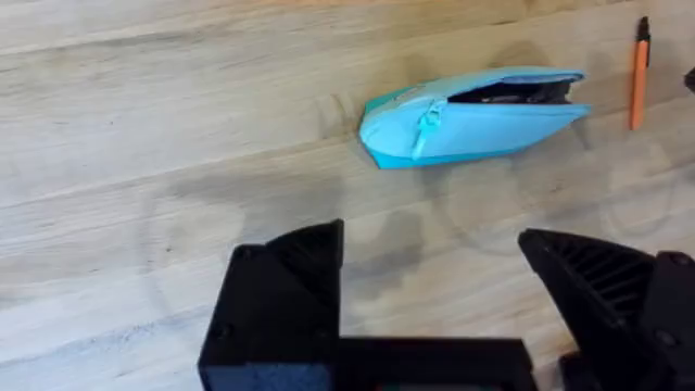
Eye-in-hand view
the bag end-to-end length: 21.9 cm.
